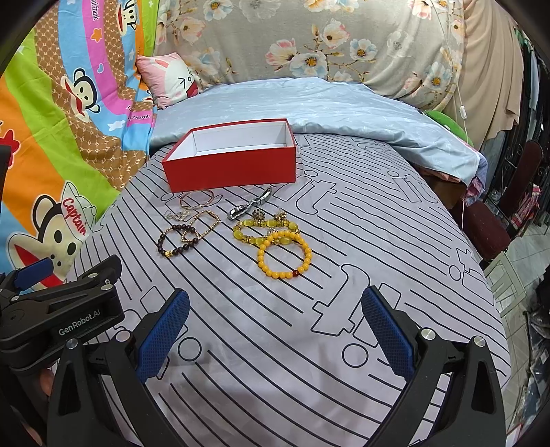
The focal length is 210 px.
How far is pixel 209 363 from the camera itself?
0.540ft

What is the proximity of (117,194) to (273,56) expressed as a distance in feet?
3.615

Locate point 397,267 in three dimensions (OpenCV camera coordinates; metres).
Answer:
(0.151, 0.044, 0.232)

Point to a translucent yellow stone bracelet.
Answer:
[263, 229]

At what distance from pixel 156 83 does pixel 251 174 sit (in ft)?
3.013

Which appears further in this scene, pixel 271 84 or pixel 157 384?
pixel 271 84

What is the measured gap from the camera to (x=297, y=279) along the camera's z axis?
9.13 inches

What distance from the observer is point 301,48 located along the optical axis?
2.850 ft

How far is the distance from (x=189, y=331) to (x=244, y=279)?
8.5 centimetres

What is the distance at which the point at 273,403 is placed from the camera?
139 millimetres

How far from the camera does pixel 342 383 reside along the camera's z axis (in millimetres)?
149

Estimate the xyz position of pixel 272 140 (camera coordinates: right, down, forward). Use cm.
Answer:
(-0.8, -21.7, 47.6)

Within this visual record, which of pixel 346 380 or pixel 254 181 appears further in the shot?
pixel 254 181

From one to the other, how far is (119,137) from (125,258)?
0.438m

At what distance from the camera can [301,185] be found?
35.5 cm

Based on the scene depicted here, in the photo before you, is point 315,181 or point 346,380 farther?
point 315,181

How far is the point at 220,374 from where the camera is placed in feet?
0.518

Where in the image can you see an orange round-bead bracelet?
[284, 256]

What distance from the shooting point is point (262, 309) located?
0.207 metres
